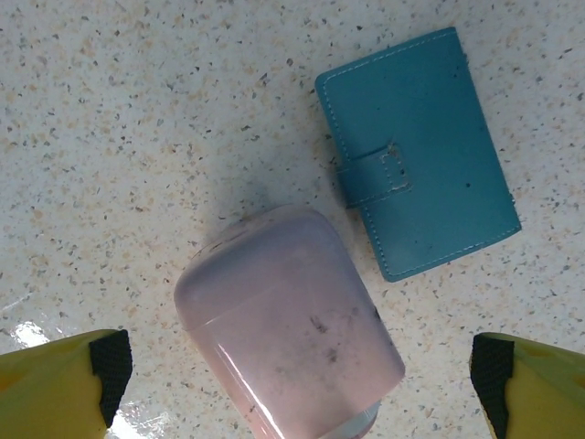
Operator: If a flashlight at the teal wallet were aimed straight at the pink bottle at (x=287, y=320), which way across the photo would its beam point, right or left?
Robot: left
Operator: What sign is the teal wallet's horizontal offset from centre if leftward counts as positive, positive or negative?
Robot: negative
